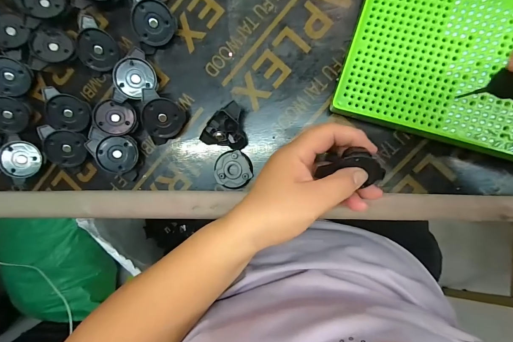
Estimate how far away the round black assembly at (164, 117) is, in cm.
29.2
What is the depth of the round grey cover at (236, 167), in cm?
29.6
